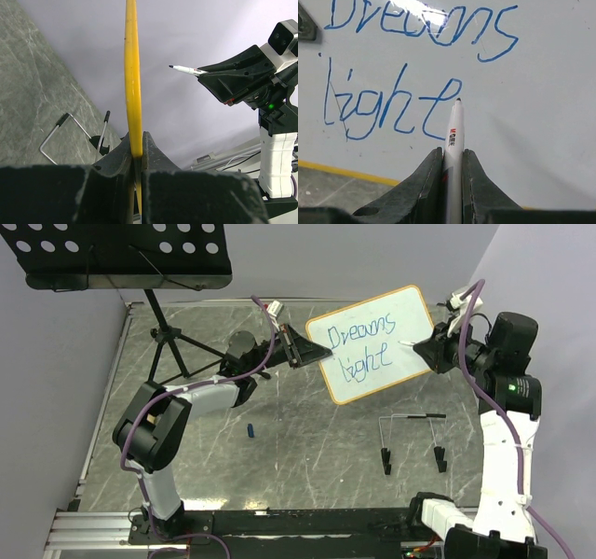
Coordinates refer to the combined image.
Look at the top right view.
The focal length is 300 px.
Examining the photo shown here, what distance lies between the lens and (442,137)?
0.819 ft

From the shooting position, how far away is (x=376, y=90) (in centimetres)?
26.1

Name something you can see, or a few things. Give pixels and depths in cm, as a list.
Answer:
- marker (453,133): 15.7 cm

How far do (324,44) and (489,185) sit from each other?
8.93 inches

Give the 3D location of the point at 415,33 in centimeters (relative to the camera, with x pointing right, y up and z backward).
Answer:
(-2.6, 6.5, -24.8)

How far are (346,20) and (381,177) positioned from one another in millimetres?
140

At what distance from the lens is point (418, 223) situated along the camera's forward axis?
0.255 ft

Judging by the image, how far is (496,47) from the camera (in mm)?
232

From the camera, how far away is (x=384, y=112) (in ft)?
0.86

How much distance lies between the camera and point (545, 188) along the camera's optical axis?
233 millimetres

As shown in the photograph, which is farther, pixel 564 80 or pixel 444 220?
pixel 564 80

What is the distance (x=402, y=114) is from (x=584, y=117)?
14.8cm

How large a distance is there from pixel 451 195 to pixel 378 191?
0.40 metres

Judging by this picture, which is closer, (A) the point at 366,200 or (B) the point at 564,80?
(B) the point at 564,80

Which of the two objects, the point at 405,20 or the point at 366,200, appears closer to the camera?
the point at 405,20

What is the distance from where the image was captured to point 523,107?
23.1cm

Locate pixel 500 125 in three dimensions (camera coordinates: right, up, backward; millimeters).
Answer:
(43, -11, -237)

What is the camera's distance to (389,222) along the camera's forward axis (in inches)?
2.45
